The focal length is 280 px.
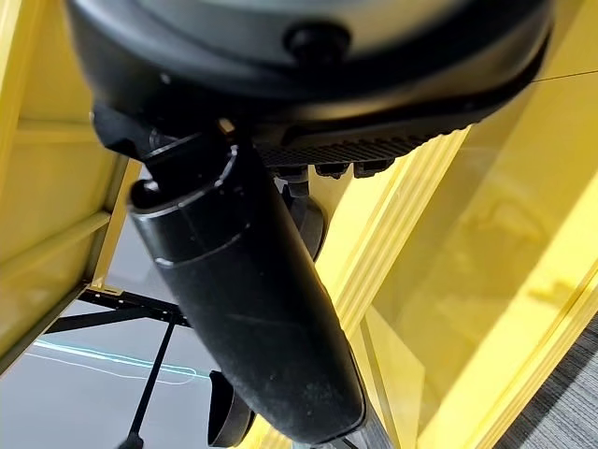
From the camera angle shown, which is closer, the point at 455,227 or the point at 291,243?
the point at 291,243

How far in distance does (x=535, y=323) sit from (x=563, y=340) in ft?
0.128

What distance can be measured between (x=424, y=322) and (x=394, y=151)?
2.069ft

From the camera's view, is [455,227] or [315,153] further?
[455,227]

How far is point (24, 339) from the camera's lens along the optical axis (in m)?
0.433

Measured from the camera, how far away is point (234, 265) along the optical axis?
6.4 cm

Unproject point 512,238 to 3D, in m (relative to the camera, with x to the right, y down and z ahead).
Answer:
(0.372, 0.010, 0.491)

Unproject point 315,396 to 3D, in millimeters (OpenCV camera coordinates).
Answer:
(5, 46, 80)

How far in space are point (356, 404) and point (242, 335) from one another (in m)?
0.046

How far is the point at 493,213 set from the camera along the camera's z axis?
1.734ft

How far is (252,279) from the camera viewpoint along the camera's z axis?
66 mm

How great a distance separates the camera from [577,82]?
0.456 metres

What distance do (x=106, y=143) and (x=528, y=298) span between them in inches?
22.80

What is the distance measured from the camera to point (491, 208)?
536mm

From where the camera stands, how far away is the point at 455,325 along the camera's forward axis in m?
0.548

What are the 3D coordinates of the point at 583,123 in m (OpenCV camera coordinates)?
(0.451, -0.174, 0.440)

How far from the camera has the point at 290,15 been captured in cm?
4.2

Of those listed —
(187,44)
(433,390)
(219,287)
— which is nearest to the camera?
(187,44)

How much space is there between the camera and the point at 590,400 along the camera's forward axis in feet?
1.662

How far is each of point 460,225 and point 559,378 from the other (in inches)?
14.20

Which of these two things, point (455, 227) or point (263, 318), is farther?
point (455, 227)

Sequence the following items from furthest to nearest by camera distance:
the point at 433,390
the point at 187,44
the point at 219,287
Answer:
the point at 433,390, the point at 219,287, the point at 187,44

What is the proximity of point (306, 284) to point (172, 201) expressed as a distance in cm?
3.8
